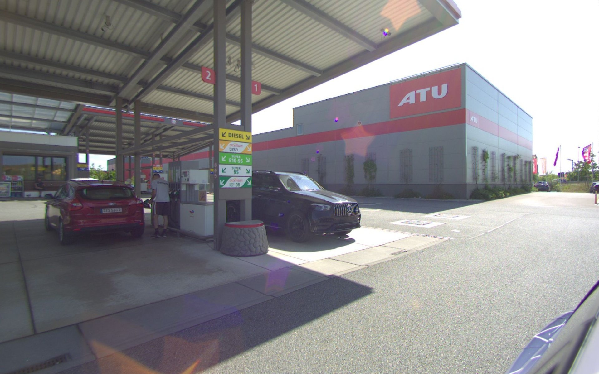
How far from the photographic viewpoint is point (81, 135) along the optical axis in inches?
1153

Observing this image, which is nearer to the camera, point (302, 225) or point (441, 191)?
point (302, 225)

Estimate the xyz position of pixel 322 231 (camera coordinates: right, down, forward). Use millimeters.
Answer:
(633, 1088, 7308)

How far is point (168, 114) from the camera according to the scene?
15230 millimetres

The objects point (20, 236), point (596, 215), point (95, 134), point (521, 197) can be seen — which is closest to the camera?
point (20, 236)

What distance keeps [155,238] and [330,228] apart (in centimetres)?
442

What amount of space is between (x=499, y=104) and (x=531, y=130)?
14.4 meters

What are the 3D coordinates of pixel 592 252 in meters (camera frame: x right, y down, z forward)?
(6.22, 1.40, 6.50)

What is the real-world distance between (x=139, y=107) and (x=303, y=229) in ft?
36.0

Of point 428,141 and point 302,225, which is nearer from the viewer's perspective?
point 302,225

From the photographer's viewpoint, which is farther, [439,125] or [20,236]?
[439,125]

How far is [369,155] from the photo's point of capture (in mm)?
27063

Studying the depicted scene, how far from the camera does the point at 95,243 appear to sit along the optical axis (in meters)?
7.29

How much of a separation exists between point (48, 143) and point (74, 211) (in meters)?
20.5

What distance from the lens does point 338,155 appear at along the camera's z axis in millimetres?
29531

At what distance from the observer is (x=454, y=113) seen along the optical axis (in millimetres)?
21964

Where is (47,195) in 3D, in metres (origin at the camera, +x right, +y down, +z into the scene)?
(-6.86, 0.32, 8.56)

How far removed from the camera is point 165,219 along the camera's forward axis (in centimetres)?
825

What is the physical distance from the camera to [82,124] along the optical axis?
26.6m

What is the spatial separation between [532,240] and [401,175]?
1735 centimetres

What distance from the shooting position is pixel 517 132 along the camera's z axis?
1243 inches

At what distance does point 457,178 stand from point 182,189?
1977 centimetres

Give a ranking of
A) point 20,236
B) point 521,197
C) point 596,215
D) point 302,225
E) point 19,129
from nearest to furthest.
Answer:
point 302,225, point 20,236, point 596,215, point 19,129, point 521,197
